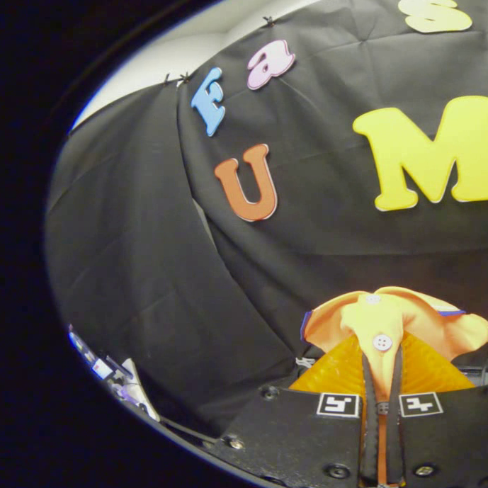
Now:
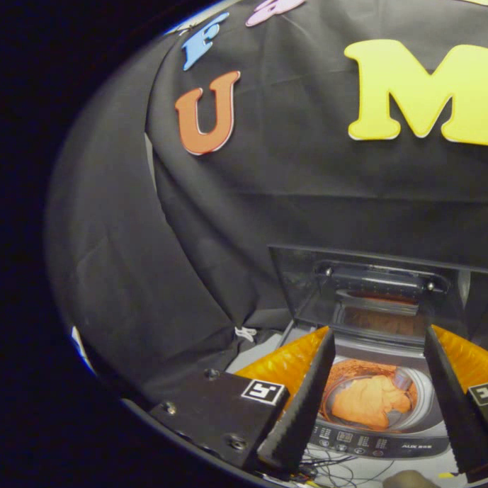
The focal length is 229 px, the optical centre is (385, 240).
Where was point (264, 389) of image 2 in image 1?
[339, 402]
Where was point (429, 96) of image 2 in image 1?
[436, 164]
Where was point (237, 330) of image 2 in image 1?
[298, 360]
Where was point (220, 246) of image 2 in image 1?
[280, 293]
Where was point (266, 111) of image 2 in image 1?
[300, 186]
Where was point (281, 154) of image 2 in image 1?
[323, 223]
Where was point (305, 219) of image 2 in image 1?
[353, 272]
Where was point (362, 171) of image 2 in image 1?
[393, 233]
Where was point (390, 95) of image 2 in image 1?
[403, 168]
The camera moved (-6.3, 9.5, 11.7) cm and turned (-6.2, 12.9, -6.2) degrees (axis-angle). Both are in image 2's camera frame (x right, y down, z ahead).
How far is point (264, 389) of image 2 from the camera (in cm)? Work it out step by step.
In image 1: (339, 402)
Lens distortion: too large to triangulate
Depth ≈ 5.9 cm
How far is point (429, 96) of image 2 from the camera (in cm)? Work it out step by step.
In image 1: (436, 164)
Lens distortion: too large to triangulate
Depth ≈ 39.9 cm
